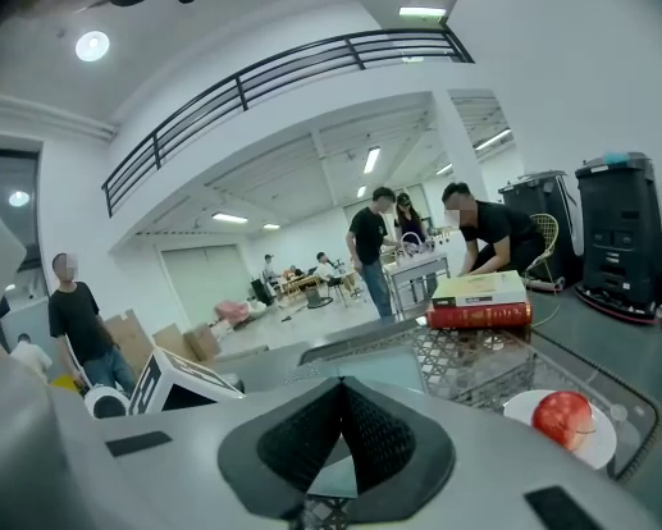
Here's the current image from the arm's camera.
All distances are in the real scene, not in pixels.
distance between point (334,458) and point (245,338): 4329 mm
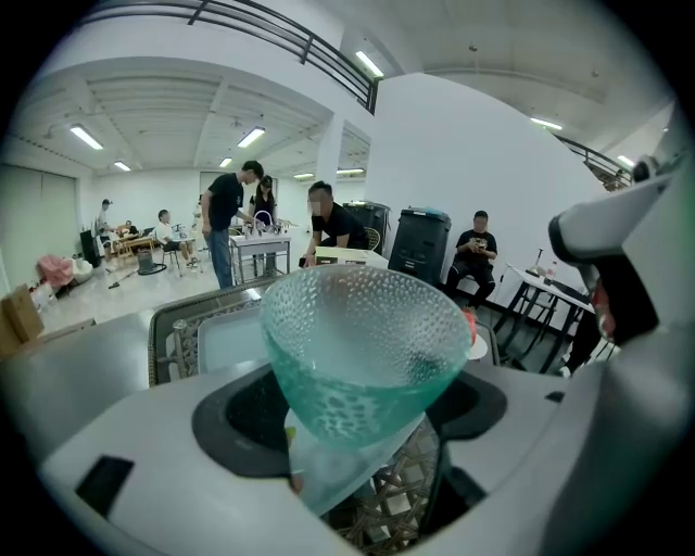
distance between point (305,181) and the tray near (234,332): 6286 mm
